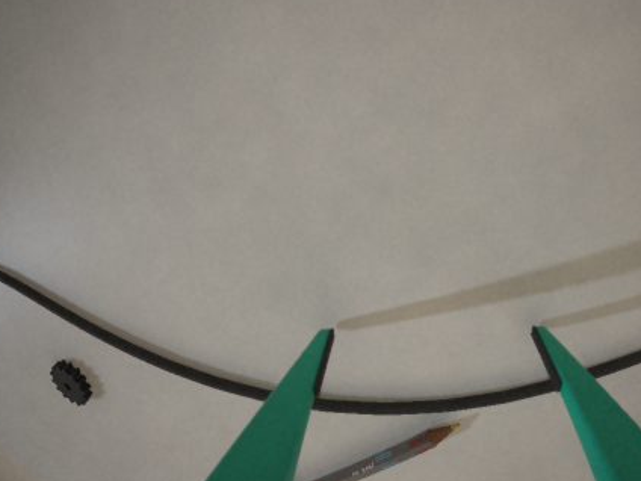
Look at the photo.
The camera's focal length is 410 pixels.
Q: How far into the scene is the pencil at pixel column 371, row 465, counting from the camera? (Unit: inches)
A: 7.0 in
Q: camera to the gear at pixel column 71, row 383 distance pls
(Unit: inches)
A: 8.1 in
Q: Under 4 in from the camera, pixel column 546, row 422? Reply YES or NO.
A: NO
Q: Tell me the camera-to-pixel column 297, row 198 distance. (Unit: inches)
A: 5.6 in
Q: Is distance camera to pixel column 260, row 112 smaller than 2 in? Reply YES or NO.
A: NO
